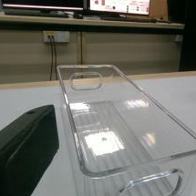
Between pixel [189, 93] and pixel [137, 109], the one more in the foreground is pixel [137, 109].
Looking through the camera, the bin at [129, 140] is about 11 inches away.
When pixel [163, 20] and pixel [66, 70] are compared by distance to the camera, the closer is pixel [66, 70].
Pixel [113, 34] lies at roughly 64 inches from the camera.
Of pixel [189, 149] and pixel [138, 98], the one sitting further away is pixel [138, 98].
